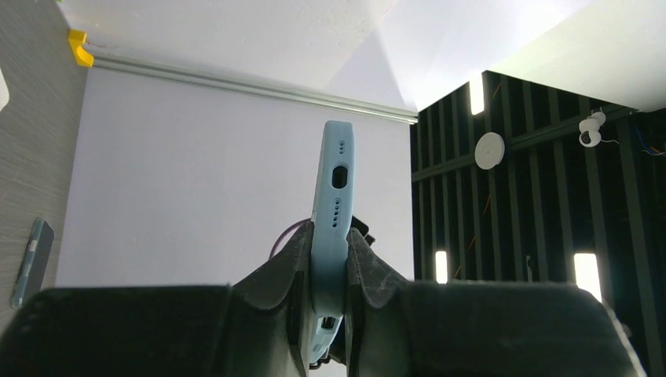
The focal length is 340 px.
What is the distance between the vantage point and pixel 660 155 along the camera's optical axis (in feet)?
4.913

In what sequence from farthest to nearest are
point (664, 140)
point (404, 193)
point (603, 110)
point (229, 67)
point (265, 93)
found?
point (603, 110), point (664, 140), point (404, 193), point (265, 93), point (229, 67)

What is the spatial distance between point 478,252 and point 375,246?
61.37 inches

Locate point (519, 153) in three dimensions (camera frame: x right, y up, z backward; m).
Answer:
(1.151, 0.222, -2.081)

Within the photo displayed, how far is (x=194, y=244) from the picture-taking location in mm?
839

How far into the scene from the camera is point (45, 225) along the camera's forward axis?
604 millimetres

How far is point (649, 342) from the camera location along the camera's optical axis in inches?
56.71

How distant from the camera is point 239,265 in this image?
872 millimetres

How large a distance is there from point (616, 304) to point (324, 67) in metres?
1.706

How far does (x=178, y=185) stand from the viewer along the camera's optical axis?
0.844 m

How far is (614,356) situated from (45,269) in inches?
31.80

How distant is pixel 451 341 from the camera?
1.22 inches

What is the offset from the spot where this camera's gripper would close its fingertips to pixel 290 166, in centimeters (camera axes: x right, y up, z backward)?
(-11.8, 8.3, -81.7)

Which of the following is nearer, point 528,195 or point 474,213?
point 528,195

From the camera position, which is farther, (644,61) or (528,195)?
(528,195)

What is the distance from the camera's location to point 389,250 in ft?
3.441

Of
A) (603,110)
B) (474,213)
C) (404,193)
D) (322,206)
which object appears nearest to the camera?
(322,206)

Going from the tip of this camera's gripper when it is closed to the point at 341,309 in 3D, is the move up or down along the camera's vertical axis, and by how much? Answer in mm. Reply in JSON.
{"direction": "down", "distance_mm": 24}

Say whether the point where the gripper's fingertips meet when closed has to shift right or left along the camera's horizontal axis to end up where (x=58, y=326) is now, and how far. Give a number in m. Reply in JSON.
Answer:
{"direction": "left", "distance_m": 0.023}

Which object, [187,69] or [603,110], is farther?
[603,110]

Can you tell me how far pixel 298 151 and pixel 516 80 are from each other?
1.870 m

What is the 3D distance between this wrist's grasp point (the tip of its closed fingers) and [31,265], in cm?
64.8

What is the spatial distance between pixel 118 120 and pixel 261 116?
1.153ft

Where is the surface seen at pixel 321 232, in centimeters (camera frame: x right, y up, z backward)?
(-0.4, -1.5, -12.0)

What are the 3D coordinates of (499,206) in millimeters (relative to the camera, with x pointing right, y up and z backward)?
(1081, -108, -2188)

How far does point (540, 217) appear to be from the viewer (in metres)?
1.884

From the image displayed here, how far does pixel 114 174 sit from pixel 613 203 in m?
2.047
